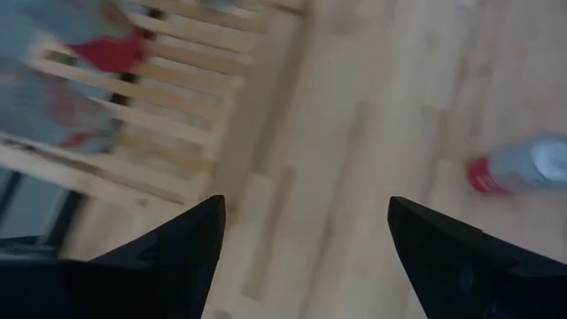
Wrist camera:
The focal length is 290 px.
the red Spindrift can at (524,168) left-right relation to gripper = right
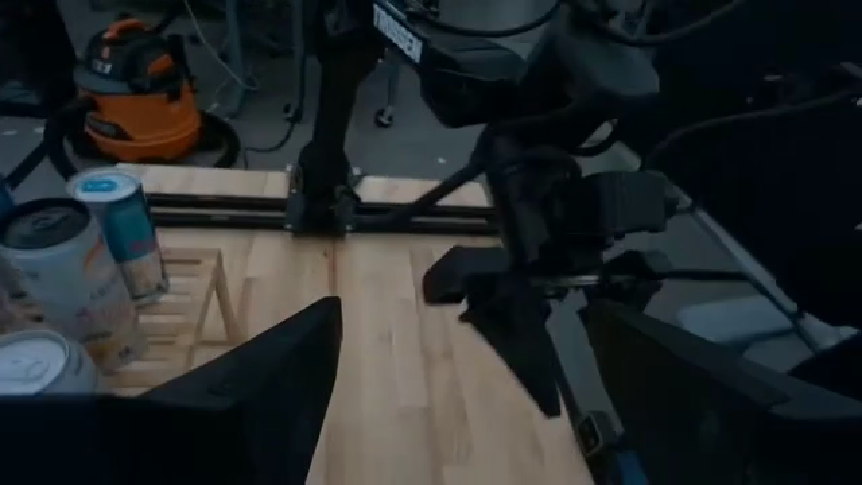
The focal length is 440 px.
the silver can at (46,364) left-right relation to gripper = left
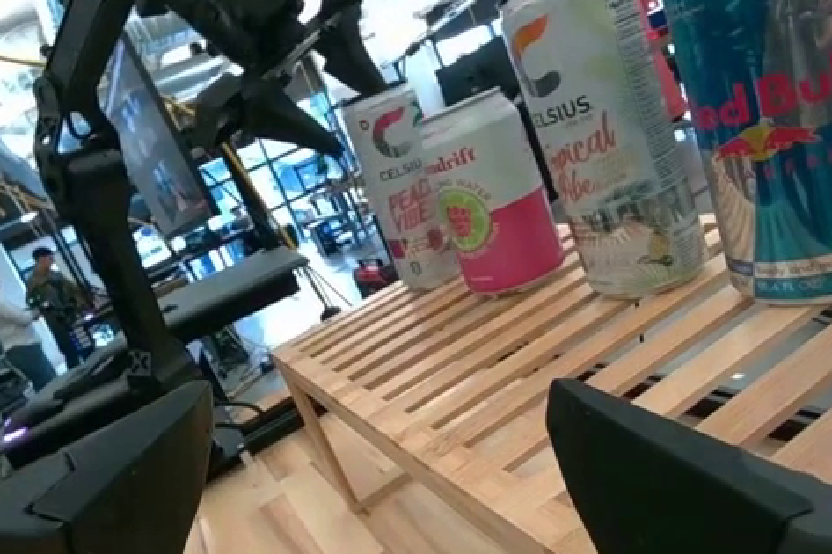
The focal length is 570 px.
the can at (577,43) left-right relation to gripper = right
